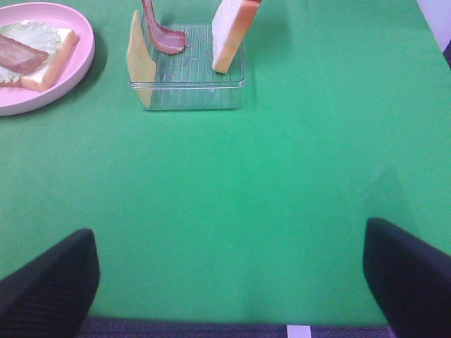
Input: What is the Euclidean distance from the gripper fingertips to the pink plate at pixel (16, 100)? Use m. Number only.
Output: 0.423
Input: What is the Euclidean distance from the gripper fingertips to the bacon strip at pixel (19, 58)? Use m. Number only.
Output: 0.447
